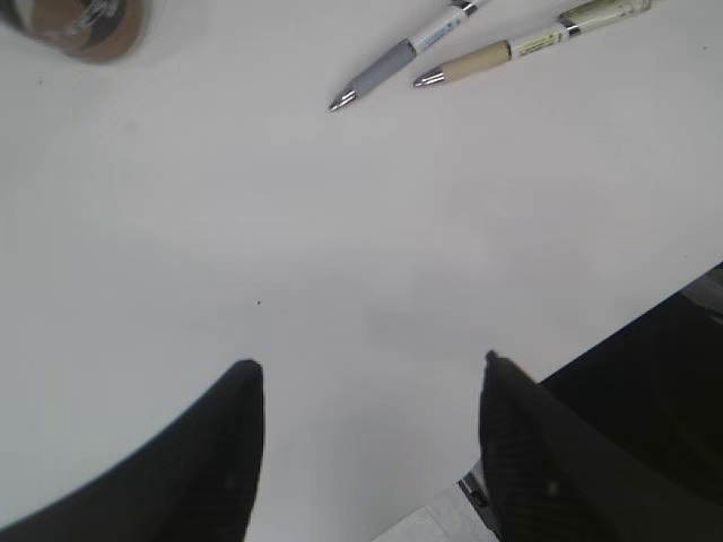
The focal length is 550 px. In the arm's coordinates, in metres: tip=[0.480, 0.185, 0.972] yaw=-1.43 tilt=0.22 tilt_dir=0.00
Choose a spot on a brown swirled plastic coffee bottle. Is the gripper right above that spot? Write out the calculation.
Brown swirled plastic coffee bottle: at (96, 31)
Spot straight below the gripper: (356, 253)
Error right in the image ≈ -0.122 m
Error up in the image ≈ 0.112 m
Image right, in the arm's axes = (cos(yaw), sin(yaw)) = (cos(-1.43), sin(-1.43)) = (0.140, -0.990)
Image up, in the arm's axes = (-sin(yaw), cos(yaw)) = (0.990, 0.140)
Move = error right × image right + error up × image up = -0.122 × (0.140, -0.990) + 0.112 × (0.990, 0.140) = (0.094, 0.136) m
Goal = tip + move = (0.480, 0.185) + (0.094, 0.136) = (0.574, 0.321) m
Distance to move = √(0.094² + 0.136²) = 0.165 m
Lined up (within 0.02 m)? 0.165 ≥ 0.02, so no
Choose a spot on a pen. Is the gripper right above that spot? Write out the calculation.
Pen: at (458, 70)
Spot straight below the gripper: (356, 253)
Error right in the image ≈ 0.056 m
Error up in the image ≈ 0.104 m
Image right, in the arm's axes = (cos(yaw), sin(yaw)) = (cos(-1.43), sin(-1.43)) = (0.140, -0.990)
Image up, in the arm's axes = (-sin(yaw), cos(yaw)) = (0.990, 0.140)
Move = error right × image right + error up × image up = 0.056 × (0.140, -0.990) + 0.104 × (0.990, 0.140) = (0.111, -0.041) m
Goal = tip + move = (0.480, 0.185) + (0.111, -0.041) = (0.591, 0.144) m
Distance to move = √(0.111² + (-0.041)²) = 0.118 m
Lined up (within 0.02 m)? 0.118 ≥ 0.02, so no
